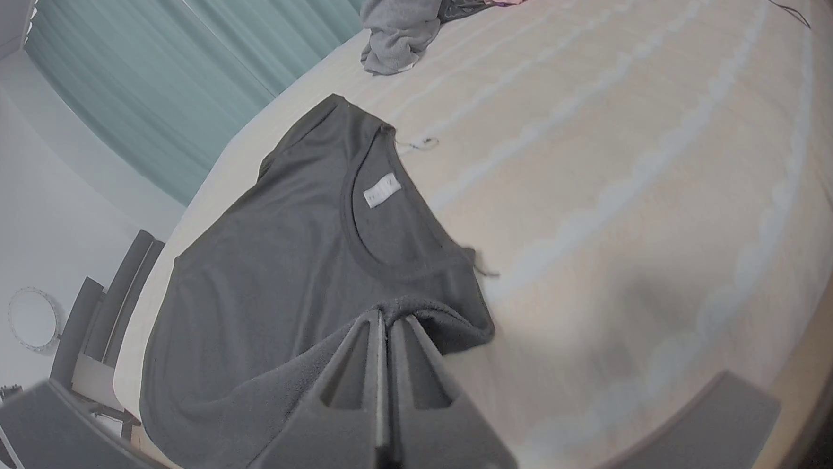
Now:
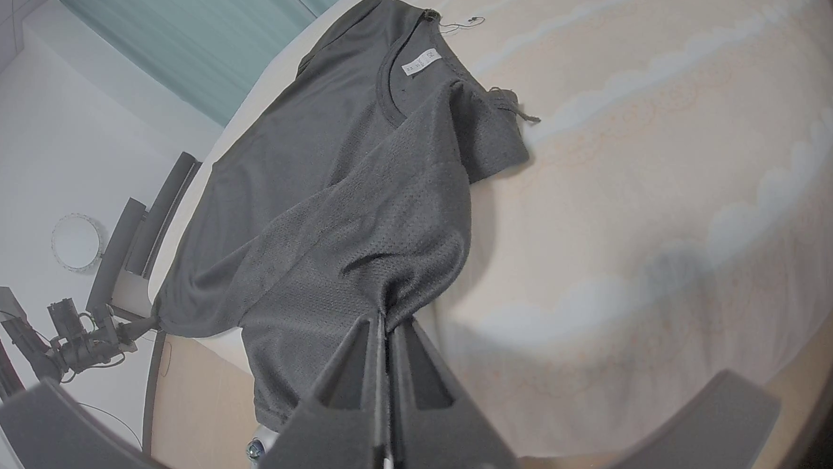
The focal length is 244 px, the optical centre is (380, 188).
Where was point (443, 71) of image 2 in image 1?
[404, 204]
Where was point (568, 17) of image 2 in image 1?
[519, 142]
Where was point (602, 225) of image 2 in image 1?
[555, 376]
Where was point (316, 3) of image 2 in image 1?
[271, 81]
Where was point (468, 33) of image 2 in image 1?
[424, 158]
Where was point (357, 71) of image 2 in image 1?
[318, 187]
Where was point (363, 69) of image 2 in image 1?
[324, 187]
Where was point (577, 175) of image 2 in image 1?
[533, 331]
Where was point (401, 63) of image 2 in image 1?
[362, 187]
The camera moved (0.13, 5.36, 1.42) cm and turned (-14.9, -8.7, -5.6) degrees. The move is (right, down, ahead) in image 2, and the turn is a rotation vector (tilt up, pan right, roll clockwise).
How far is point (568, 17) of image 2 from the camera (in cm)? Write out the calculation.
Same point in image 1: (519, 142)
Lens distortion: too large to triangulate
Estimated depth ≈ 11.7 cm
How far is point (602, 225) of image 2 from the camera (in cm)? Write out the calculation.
Same point in image 1: (555, 376)
Lens distortion: too large to triangulate
Estimated depth ≈ 6.7 cm
